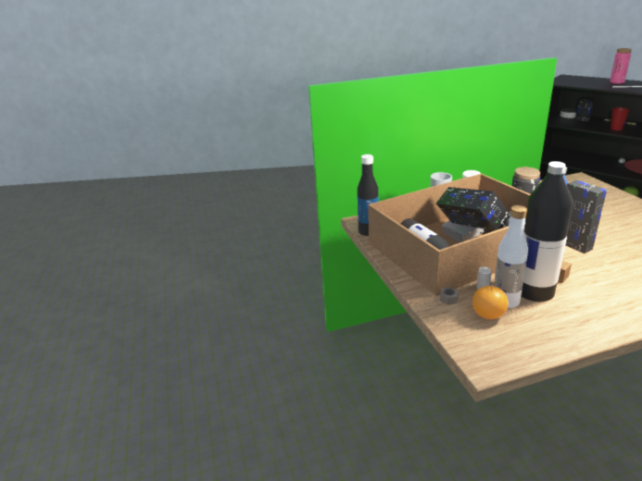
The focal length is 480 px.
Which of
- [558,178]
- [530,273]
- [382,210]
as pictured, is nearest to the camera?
[558,178]

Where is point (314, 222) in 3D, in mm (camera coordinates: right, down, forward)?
(-38, -108, 2885)

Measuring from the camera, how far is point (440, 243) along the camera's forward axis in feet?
3.984

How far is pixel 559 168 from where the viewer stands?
949mm

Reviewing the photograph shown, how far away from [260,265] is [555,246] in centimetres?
170.1

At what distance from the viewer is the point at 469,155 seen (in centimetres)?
180.7

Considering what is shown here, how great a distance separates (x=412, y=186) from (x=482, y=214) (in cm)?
63.7

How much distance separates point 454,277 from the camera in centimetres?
112.0

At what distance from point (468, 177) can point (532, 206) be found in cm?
44.6

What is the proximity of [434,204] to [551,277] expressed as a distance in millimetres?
441

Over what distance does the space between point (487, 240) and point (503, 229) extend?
0.049 metres

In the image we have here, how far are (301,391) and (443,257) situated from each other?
34.98 inches

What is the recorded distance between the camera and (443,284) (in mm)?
1111

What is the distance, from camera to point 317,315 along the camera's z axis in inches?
82.53

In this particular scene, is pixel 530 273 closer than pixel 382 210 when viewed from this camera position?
Yes

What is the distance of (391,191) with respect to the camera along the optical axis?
1.780 metres

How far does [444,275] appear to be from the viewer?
109.9cm

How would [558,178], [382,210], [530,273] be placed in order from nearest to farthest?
1. [558,178]
2. [530,273]
3. [382,210]

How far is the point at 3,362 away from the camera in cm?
197.4

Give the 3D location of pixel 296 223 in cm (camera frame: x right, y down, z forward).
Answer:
(-14.3, -10.3, 288.8)

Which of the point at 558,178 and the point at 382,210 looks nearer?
the point at 558,178

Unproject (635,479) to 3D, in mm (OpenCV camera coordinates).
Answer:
(891, 678, 1345)
